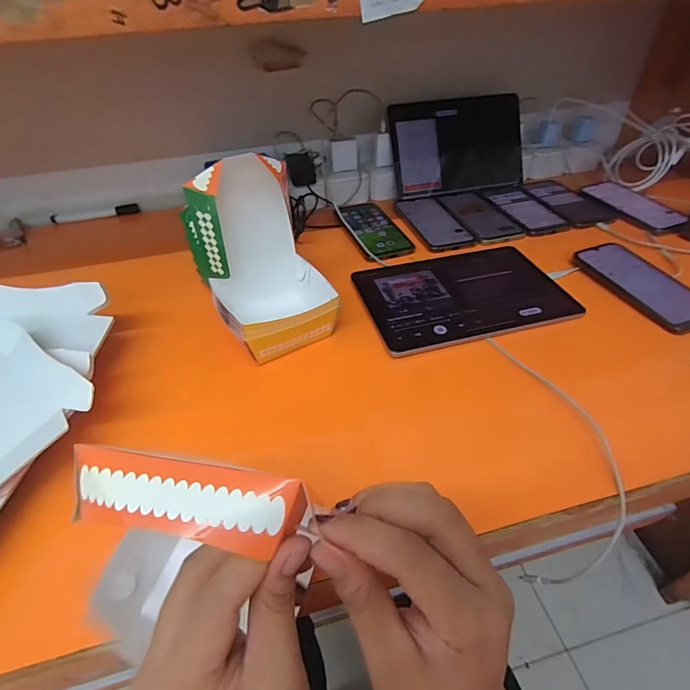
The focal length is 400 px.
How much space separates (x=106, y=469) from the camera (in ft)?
0.597

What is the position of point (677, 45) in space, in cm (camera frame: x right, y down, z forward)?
(60.9, -54.8, 73.8)

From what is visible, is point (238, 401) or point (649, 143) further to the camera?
point (649, 143)

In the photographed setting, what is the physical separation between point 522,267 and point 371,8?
0.352m

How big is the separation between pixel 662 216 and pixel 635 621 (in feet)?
3.027

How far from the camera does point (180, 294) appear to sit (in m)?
0.531

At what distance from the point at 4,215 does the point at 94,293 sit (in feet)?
1.528

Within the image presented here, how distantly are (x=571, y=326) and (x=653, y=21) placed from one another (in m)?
0.659

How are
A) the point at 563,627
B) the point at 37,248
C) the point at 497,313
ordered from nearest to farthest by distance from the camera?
the point at 497,313 → the point at 37,248 → the point at 563,627

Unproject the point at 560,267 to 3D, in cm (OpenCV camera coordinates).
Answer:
(29.9, -10.7, 55.9)

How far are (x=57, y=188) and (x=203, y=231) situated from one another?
50.9 centimetres

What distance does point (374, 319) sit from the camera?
1.561 ft

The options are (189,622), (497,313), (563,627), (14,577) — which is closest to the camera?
(189,622)

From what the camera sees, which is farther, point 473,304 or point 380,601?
point 473,304

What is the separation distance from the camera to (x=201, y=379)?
17.12 inches

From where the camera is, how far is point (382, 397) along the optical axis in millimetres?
426

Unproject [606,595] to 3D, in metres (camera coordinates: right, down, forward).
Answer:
(0.636, 0.611, 0.980)

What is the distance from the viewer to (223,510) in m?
0.171

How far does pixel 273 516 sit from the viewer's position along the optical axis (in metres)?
0.171

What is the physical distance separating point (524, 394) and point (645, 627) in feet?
3.173

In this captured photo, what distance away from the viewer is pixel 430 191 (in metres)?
0.718

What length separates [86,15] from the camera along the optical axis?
0.318 metres

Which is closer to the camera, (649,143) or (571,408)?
(571,408)
